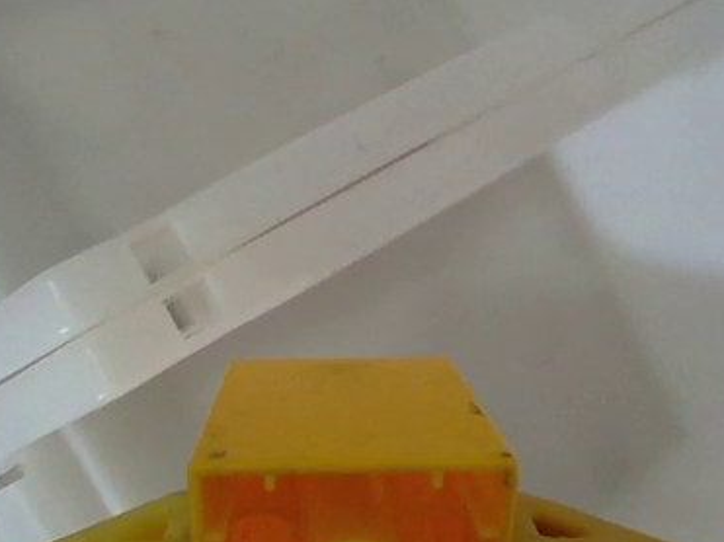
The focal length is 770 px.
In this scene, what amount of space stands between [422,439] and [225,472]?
0.020 m

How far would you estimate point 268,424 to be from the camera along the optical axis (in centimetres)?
8.1

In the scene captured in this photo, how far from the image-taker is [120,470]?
7.12 inches

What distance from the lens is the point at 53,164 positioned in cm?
18.3

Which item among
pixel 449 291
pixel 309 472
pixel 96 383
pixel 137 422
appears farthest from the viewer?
pixel 449 291

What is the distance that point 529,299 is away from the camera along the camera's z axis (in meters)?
0.216

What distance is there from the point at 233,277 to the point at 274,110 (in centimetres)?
9.5

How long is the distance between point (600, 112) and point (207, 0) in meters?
0.111

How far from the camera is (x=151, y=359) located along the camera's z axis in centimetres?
11.1

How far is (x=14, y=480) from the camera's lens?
13.3 centimetres

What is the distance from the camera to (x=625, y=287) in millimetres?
216

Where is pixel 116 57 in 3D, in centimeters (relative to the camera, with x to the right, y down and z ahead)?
(-6.2, -5.4, 19.0)

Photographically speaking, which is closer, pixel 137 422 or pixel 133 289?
pixel 133 289

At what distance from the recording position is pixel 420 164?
0.128 meters

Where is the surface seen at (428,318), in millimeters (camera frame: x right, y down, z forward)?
(18, 13, 206)

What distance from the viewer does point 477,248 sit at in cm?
21.2

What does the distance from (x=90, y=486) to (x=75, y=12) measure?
0.376 feet

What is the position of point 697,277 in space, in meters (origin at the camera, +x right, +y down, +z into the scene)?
(0.082, 0.002, 0.188)

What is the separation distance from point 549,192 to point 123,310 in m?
0.140

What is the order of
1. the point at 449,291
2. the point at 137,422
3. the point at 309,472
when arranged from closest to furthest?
the point at 309,472 < the point at 137,422 < the point at 449,291

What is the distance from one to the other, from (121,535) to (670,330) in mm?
167

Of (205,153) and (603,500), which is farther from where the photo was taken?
(603,500)

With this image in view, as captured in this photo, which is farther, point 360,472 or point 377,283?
point 377,283
